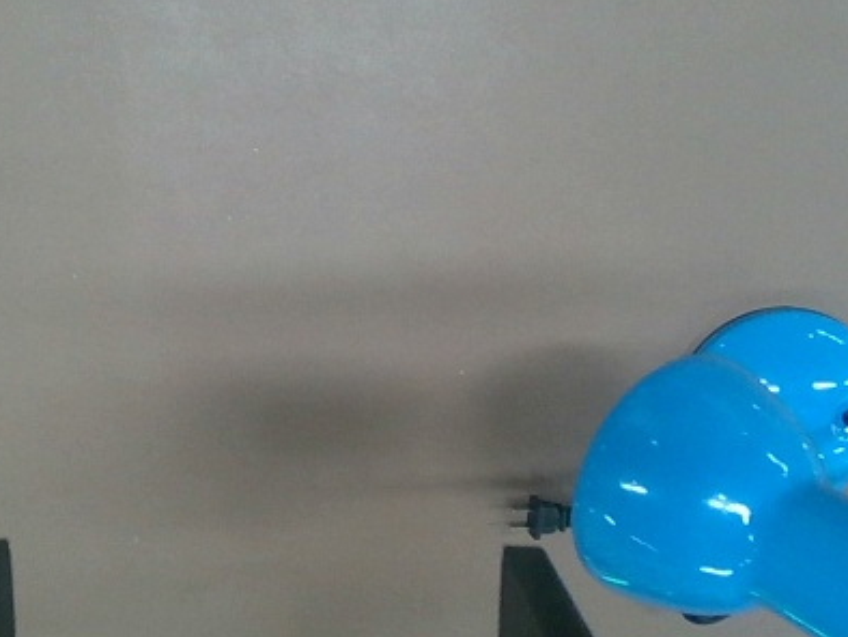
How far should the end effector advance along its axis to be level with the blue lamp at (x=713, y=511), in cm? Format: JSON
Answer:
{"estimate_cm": 15.3}
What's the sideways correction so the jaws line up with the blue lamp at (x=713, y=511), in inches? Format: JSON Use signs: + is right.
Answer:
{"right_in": 6.6}
